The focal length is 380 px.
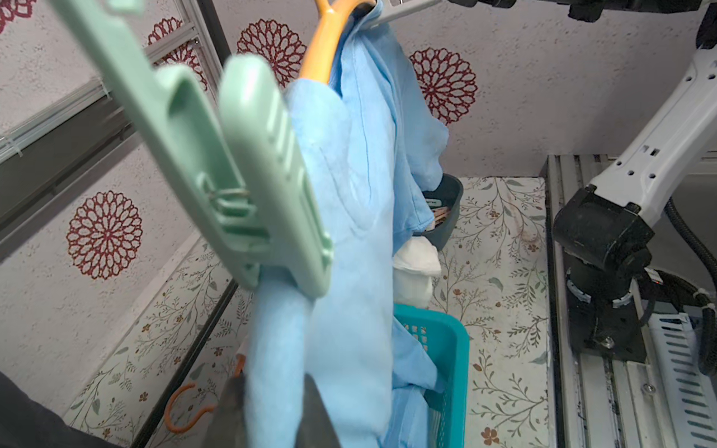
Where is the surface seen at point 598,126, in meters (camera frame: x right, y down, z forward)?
(0.437, -0.179, 0.805)

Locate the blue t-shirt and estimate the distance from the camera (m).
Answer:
(354, 174), 0.158 m

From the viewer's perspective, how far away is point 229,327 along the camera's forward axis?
673 mm

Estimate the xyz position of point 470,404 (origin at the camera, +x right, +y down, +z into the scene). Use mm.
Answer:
(132, 211, 543)

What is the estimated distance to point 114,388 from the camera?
62.1cm

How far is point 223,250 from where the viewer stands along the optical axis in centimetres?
7.6

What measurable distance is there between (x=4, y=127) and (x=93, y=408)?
46.5cm

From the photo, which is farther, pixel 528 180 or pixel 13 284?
pixel 528 180

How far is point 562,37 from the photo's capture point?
28.07 inches

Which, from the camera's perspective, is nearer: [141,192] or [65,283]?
[65,283]

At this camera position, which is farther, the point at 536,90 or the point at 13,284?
the point at 536,90

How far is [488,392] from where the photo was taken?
21.68 inches

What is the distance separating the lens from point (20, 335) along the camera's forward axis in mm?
542

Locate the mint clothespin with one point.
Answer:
[267, 174]

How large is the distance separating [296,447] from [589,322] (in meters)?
0.604

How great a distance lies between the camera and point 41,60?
0.513 meters

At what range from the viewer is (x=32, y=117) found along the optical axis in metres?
0.498

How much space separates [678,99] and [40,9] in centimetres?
89.0

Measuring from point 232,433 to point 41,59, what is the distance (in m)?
0.731
